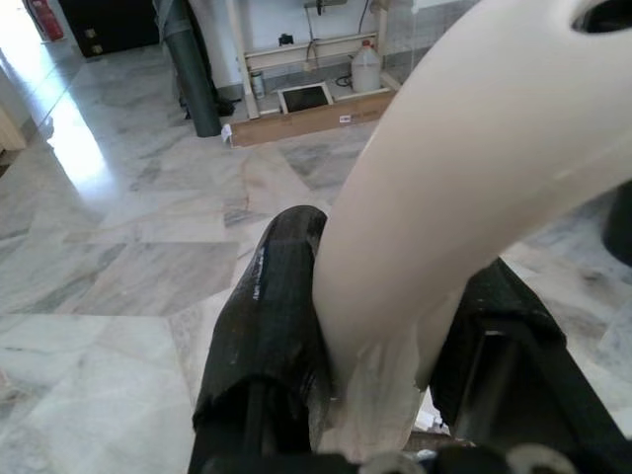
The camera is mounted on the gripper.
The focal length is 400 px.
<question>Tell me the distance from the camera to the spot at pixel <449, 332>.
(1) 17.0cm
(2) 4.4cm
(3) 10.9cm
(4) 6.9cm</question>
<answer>4</answer>
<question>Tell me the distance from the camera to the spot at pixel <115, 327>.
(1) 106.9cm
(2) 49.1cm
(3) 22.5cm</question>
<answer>1</answer>
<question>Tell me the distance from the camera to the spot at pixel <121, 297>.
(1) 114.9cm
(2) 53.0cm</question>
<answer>1</answer>
